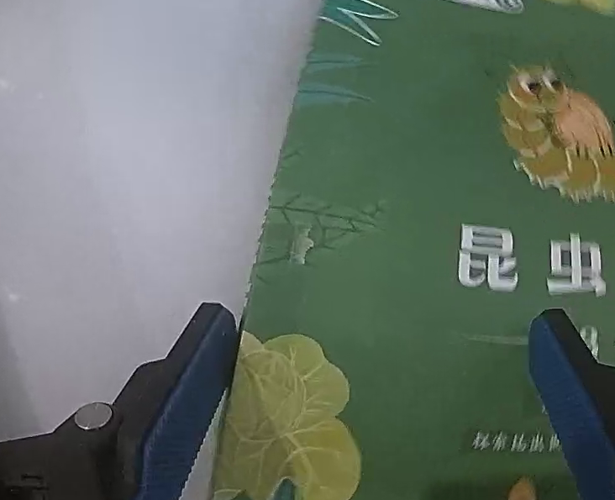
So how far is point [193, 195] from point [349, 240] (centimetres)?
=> 5.1 centimetres
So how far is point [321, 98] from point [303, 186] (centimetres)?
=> 3.3 centimetres
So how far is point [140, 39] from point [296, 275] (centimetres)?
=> 10.6 centimetres
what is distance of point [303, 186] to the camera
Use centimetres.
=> 14.4 centimetres
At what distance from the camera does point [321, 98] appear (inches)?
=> 6.2 inches
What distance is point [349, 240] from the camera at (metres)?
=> 0.138 metres
